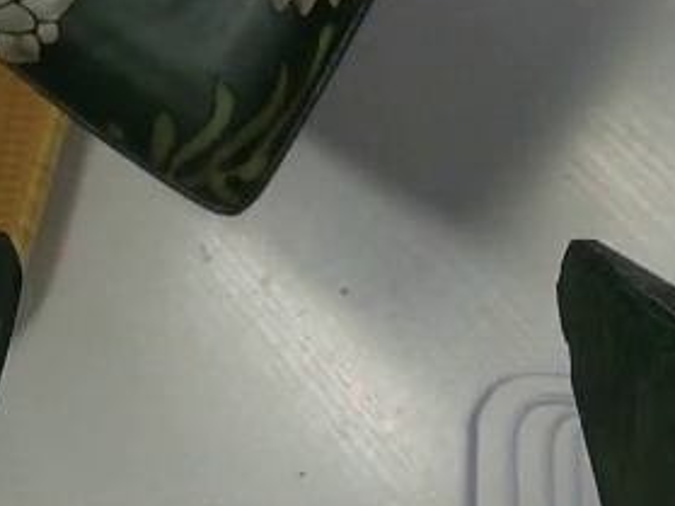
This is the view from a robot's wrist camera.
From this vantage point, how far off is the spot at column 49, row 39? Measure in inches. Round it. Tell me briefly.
Roughly 14 inches.
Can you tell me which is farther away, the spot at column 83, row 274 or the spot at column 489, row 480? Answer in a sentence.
The spot at column 83, row 274 is farther.
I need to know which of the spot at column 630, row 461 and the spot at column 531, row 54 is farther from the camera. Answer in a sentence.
The spot at column 531, row 54 is further.
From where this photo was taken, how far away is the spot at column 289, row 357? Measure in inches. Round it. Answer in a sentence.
The depth is 17 inches.
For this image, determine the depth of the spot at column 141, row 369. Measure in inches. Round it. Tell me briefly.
Roughly 18 inches from the viewpoint.
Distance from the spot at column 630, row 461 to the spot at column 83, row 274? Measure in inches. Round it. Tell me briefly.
Close to 16 inches.
